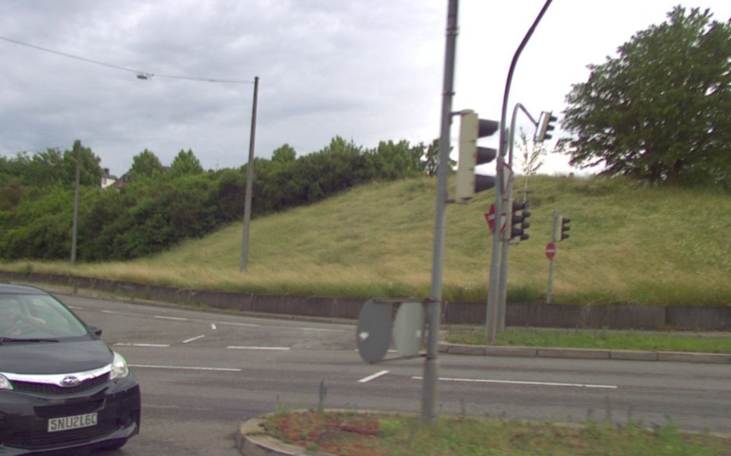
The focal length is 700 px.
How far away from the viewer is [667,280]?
25927 mm

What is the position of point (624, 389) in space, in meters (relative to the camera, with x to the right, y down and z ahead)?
(3.79, 2.33, 10.65)

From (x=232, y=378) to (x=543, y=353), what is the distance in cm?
620

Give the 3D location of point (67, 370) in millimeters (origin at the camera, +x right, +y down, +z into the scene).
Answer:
(-2844, 1318, 6369)

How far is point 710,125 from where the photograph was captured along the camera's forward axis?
37112 mm

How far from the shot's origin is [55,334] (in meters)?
6.89

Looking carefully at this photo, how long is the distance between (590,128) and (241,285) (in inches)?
930

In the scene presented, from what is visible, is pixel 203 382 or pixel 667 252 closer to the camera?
pixel 203 382

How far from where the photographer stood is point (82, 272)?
53507mm

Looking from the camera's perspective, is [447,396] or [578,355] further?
[578,355]

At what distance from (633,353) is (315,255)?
1032 inches

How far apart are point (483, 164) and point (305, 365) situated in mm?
7215

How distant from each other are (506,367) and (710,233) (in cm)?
2214

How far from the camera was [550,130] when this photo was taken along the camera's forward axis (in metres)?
22.1

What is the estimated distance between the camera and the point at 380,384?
11066 millimetres

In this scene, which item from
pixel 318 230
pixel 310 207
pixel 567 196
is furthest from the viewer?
pixel 310 207

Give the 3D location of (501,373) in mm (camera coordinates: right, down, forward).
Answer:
(2317, 2453, 12235)

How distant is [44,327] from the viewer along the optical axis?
6954mm

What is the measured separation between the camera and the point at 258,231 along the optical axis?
49035 millimetres

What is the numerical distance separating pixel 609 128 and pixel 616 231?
1121 centimetres

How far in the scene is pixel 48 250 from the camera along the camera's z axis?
6332cm

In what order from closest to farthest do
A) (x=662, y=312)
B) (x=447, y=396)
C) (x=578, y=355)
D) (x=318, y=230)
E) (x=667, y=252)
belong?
(x=447, y=396)
(x=578, y=355)
(x=662, y=312)
(x=667, y=252)
(x=318, y=230)

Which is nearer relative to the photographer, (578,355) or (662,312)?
(578,355)
